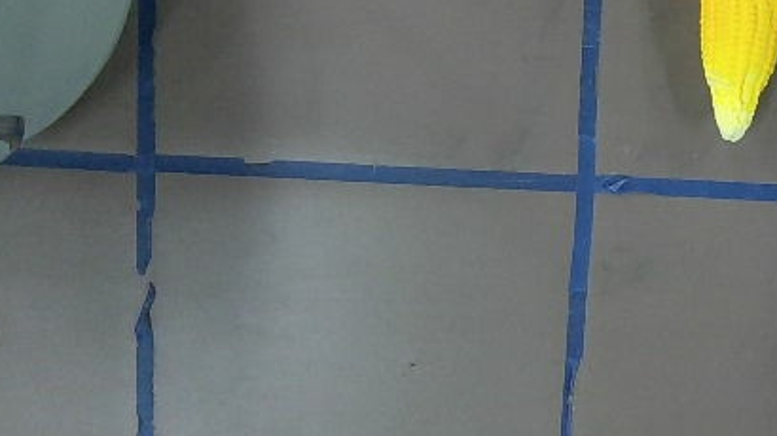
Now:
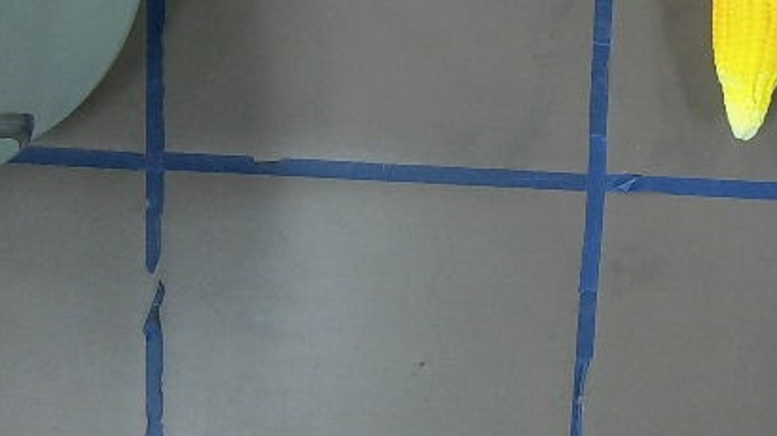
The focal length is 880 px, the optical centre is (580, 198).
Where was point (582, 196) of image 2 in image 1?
[572, 197]
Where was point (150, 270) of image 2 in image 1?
[141, 271]
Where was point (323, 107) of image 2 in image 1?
[313, 109]
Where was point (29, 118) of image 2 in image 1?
[19, 120]
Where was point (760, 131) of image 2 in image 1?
[748, 133]
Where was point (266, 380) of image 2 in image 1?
[257, 381]
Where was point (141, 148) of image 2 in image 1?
[132, 150]
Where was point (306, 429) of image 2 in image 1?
[297, 430]
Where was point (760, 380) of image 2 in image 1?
[749, 379]
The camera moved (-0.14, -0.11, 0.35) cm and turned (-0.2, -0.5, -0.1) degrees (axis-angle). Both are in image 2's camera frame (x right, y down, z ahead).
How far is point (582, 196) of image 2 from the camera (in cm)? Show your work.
Same point in image 1: (572, 197)
Lens distortion: small
Without the rotation = (572, 197) rotated by (0.2, 0.5, 0.1) degrees = (580, 194)
Parallax in x = 580 − 582 = -2 px, too small to triangulate
Depth ≈ 49.3 cm
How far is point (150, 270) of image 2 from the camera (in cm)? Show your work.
Same point in image 1: (141, 271)
Lens distortion: small
Without the rotation = (141, 271) rotated by (0.2, 0.5, 0.1) degrees = (151, 267)
Parallax in y = 267 − 270 = -3 px, too small to triangulate
Depth ≈ 49.4 cm
